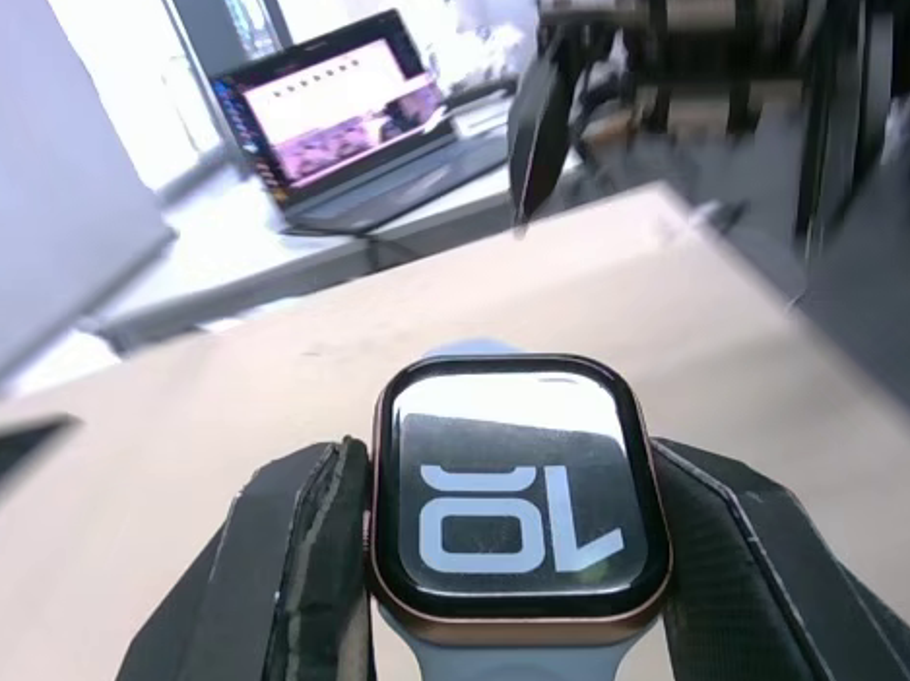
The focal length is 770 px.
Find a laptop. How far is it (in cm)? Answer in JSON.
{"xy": [338, 121], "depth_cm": 115.7}
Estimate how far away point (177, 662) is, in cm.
6.1
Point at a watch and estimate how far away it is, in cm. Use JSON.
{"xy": [520, 567], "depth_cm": 8.3}
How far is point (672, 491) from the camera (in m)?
0.090
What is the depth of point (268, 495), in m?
0.081
